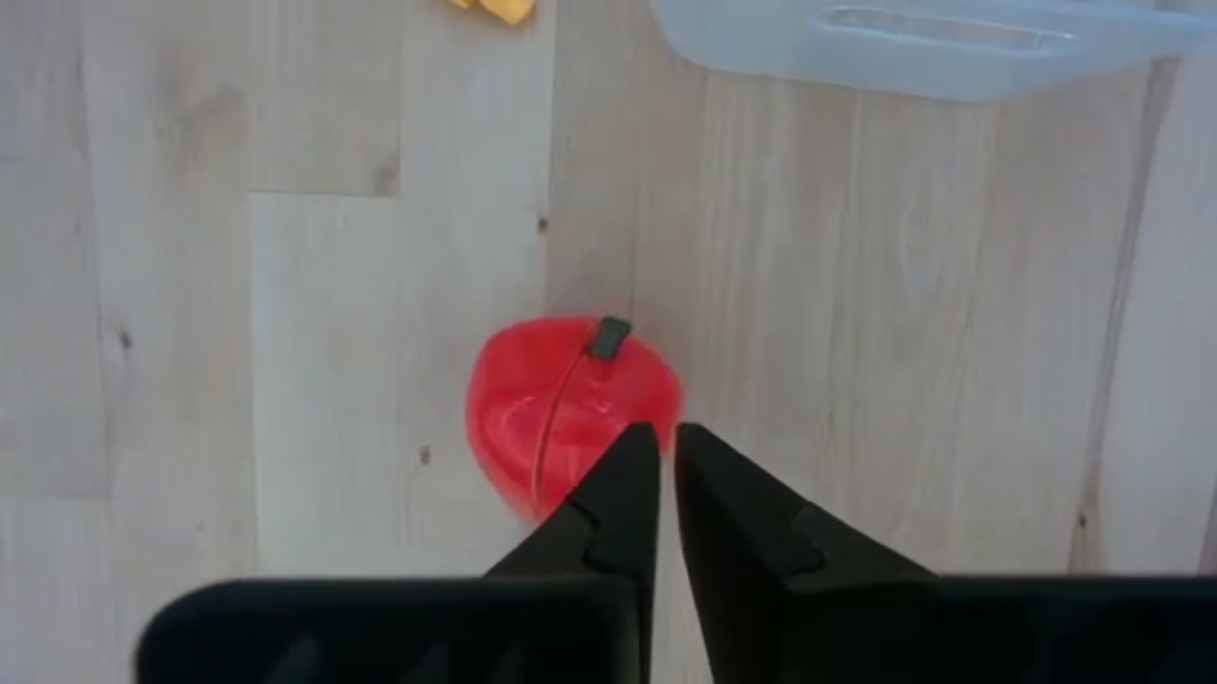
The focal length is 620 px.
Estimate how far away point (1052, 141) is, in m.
0.191
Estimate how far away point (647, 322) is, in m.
0.194
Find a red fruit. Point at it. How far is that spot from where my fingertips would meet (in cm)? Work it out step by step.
Where the fingertips would meet: pixel (670, 455), depth ≈ 11.0 cm
Red fruit: pixel (563, 388), depth ≈ 15.6 cm
Forward = object depth - fingertip depth = 15.6 - 11.0 = 4.6 cm
Right of the fingertips ≈ -2.3 cm
Down from the fingertips ≈ -0.9 cm
Distance = sqrt(forward^2 + right^2 + down^2) = sqrt(4.6^2 + (-2.3)^2 + (-0.9)^2) = 5.2 cm
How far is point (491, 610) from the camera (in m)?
0.035
